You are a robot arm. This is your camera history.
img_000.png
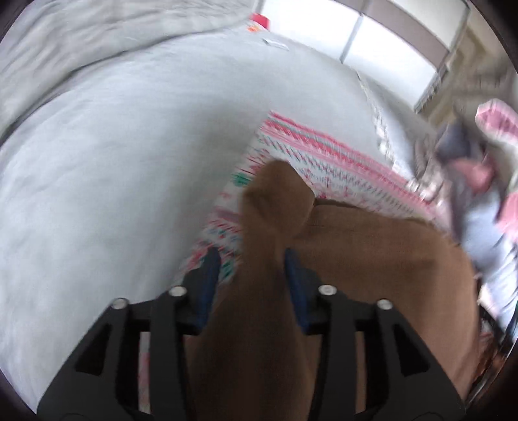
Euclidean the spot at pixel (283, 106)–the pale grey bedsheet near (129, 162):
10in
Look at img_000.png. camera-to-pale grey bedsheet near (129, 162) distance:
6in
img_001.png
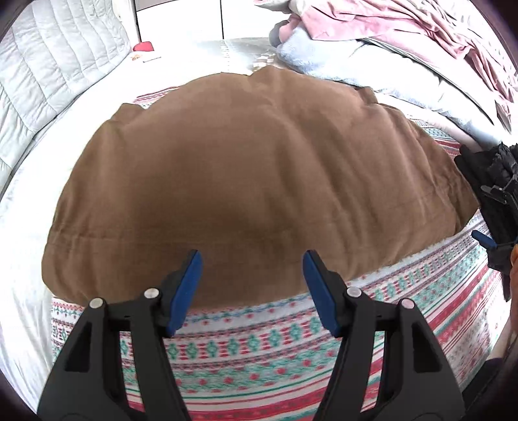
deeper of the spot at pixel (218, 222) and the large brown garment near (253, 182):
the large brown garment near (253, 182)
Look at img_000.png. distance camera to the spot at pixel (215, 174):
7in
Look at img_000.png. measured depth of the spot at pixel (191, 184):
7in
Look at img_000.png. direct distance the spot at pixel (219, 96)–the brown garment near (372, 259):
11in
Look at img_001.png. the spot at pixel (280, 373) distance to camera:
5in
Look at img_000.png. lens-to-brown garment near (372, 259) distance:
6in
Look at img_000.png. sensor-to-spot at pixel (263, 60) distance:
16in
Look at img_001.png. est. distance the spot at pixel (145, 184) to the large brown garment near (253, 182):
4in
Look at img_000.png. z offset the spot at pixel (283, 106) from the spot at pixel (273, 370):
8in
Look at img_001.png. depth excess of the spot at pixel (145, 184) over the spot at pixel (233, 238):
1in
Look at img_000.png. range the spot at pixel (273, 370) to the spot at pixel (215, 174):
7in
